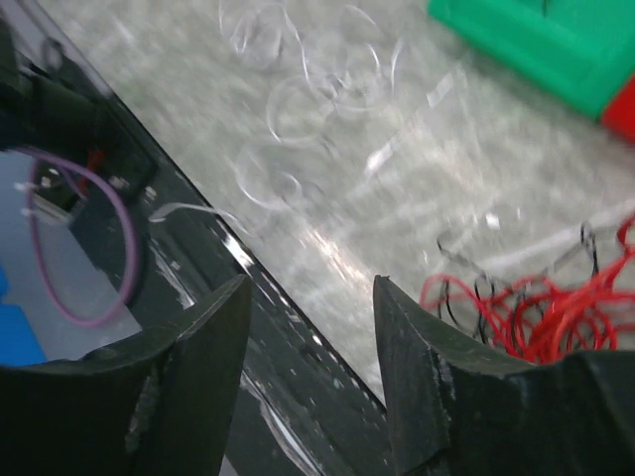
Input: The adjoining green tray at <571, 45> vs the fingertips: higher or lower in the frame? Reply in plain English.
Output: In the frame, the adjoining green tray at <571, 45> appears higher than the fingertips.
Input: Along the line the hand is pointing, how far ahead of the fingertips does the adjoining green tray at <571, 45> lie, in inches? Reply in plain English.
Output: Measured along the approach axis, the fingertips are short of the adjoining green tray at <571, 45> by 4.7 inches.
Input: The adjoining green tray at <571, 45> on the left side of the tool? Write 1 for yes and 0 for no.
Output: 0
